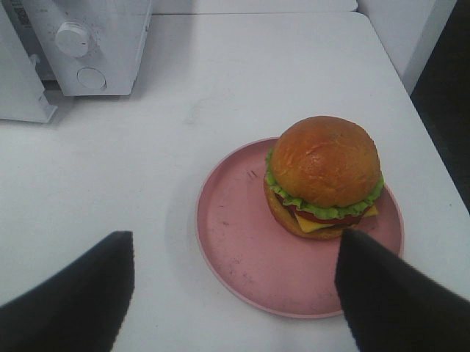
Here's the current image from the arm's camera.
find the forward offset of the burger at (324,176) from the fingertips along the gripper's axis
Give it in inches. Roughly 7.8 inches
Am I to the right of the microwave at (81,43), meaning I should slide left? Yes
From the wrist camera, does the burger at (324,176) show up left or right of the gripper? Right
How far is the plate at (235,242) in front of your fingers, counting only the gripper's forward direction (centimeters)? Roughly 22.5 centimeters
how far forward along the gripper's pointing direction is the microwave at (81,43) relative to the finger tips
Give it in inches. Roughly 14.0 inches
